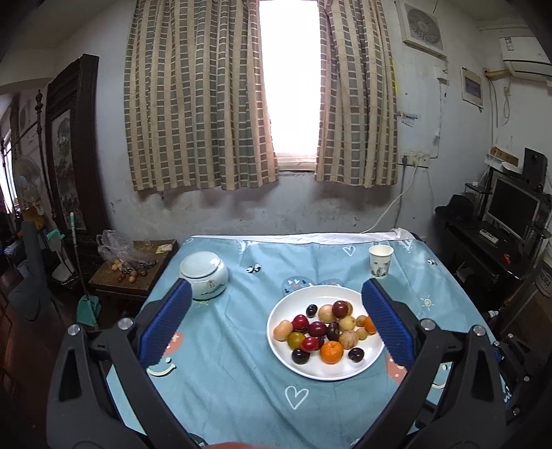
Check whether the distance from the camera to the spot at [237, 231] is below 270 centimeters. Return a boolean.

True

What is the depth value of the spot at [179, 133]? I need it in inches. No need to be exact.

40 inches.

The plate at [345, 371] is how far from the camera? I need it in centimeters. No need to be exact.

31 centimeters.

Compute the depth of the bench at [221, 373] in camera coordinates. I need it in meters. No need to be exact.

0.32 meters.

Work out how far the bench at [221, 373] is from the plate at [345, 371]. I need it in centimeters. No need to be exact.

24 centimeters.

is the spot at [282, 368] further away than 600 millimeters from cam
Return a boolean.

False

